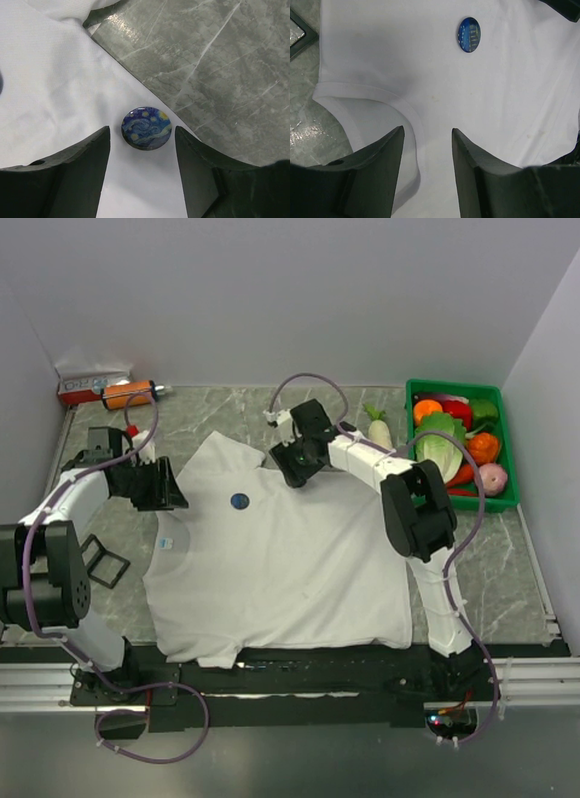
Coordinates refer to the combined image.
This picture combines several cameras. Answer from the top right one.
Question: Is the gap between the fingertips and the brooch near <469, 34> smaller than 0.08m?
Answer: No

